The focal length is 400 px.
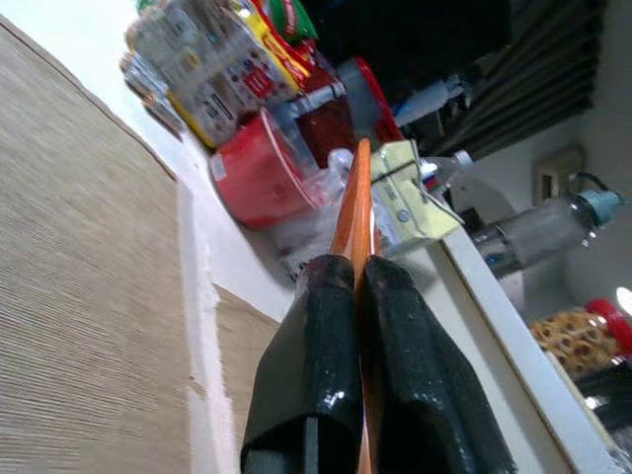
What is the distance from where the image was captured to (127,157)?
29.0 cm

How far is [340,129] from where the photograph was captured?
51.9 centimetres

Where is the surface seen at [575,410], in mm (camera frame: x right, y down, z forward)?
(286, 193, 449)

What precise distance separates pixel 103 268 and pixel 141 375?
6.1cm

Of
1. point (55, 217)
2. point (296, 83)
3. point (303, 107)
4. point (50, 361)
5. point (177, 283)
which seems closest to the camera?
point (50, 361)

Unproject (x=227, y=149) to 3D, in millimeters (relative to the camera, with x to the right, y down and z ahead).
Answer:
(-97, -93, 426)

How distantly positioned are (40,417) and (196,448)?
90mm

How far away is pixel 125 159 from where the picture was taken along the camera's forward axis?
286 mm

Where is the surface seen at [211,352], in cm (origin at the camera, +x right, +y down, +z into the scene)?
(-7.4, 7.8, 27.6)

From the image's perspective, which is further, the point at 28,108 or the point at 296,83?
the point at 296,83

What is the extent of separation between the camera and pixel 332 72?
0.531 meters

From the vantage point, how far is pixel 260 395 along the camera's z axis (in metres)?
0.065

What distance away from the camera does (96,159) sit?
10.02 inches

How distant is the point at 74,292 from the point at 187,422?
0.302 ft

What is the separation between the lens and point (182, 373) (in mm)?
236

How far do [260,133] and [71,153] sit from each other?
0.652 feet

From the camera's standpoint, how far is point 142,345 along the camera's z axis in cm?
21.7

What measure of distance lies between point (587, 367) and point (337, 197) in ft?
1.706

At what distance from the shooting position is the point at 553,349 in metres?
0.658

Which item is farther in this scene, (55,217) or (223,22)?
(223,22)

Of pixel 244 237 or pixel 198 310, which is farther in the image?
pixel 244 237

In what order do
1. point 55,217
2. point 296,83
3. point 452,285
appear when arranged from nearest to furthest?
point 55,217, point 296,83, point 452,285

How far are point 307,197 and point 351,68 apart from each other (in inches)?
10.09
